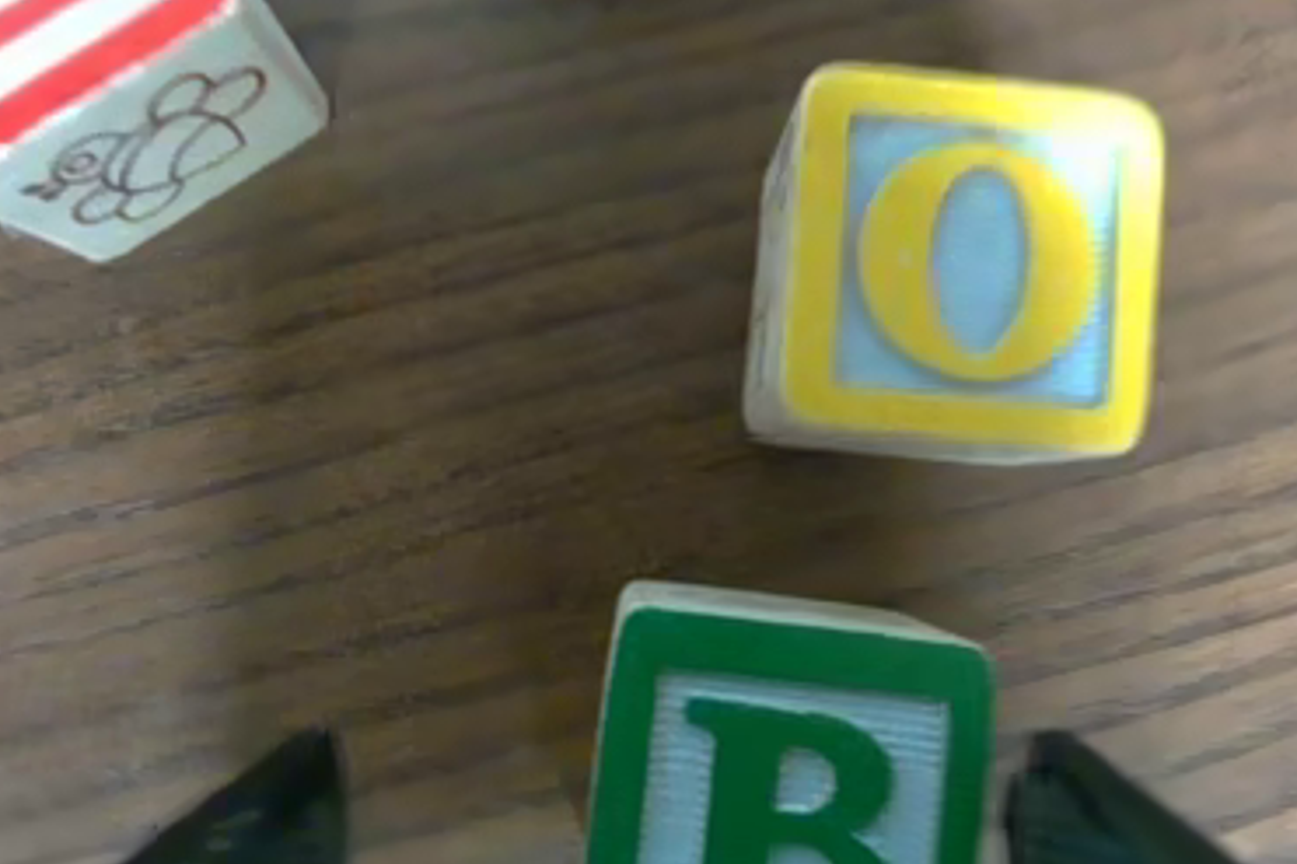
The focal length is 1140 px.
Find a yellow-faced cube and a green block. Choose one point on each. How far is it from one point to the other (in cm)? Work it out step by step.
Yellow-faced cube: at (966, 187), depth ≈ 9.3 cm
Green block: at (795, 729), depth ≈ 8.8 cm
Difference in the image plane ≈ 4.5 cm
Depth difference = 9.3 − 8.8 = 0.5 cm
Distance = √(difference in the image plane² + depth difference²) = √(4.5² + 0.5²) = 4.5 cm
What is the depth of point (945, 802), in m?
0.09
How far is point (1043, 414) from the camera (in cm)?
9.2
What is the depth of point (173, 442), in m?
0.12
